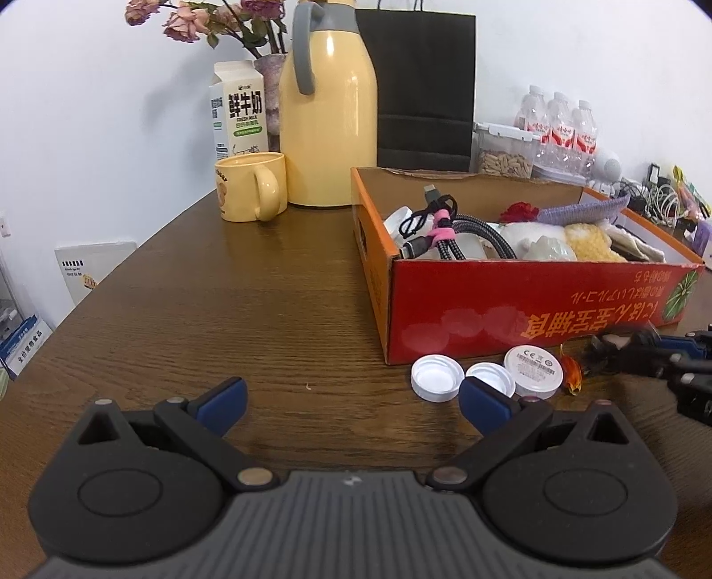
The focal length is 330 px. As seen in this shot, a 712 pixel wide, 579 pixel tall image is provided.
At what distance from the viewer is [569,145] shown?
0.53 meters

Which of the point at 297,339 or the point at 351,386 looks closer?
the point at 351,386

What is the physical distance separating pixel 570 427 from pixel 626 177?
87.5cm

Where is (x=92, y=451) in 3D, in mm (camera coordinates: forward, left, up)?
(54, 61, -36)

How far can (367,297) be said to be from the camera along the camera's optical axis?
0.26 m

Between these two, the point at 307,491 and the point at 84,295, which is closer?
the point at 307,491

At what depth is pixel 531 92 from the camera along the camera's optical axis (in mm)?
510

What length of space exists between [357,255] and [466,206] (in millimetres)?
159

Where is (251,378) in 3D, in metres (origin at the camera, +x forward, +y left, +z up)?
(0.189, 0.061, -0.049)

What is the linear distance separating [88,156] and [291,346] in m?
0.91

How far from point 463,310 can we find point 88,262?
110.9 cm

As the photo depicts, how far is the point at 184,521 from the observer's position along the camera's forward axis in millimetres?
42

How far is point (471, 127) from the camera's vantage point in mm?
490

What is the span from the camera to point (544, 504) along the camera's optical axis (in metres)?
0.04

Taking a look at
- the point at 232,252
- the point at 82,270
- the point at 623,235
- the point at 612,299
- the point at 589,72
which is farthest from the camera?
the point at 82,270

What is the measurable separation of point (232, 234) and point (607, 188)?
2.546 feet

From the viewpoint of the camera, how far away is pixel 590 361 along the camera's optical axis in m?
0.18

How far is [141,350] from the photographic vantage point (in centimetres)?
20.6

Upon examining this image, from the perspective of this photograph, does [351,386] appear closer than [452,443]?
No

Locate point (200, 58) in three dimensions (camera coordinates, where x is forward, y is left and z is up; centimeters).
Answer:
(52.2, 33.1, 51.7)

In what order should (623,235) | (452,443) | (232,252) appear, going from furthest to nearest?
(232,252) → (623,235) → (452,443)

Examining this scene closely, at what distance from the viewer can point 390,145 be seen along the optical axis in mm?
526

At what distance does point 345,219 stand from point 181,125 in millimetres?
520
